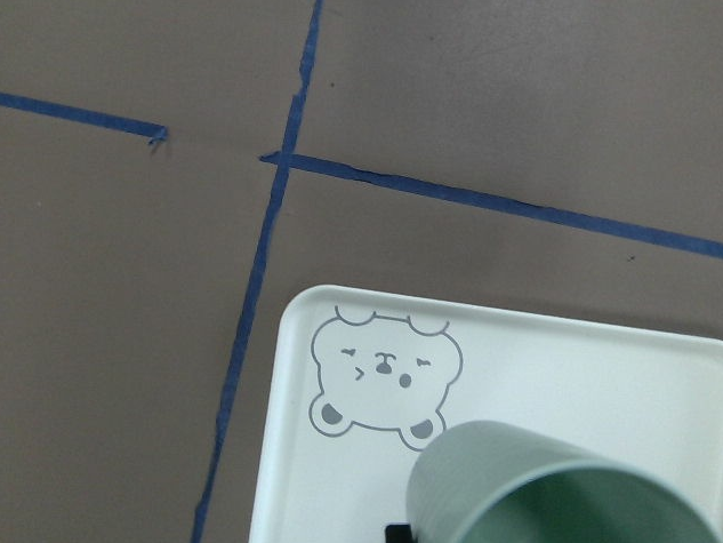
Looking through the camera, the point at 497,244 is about 356 millimeters away.
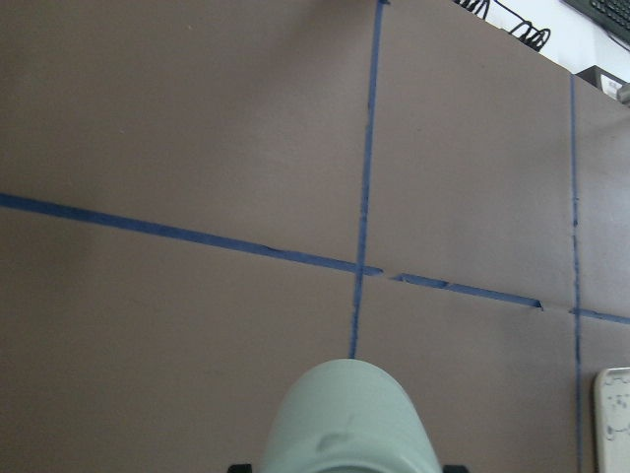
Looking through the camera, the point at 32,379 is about 327 millimeters away.
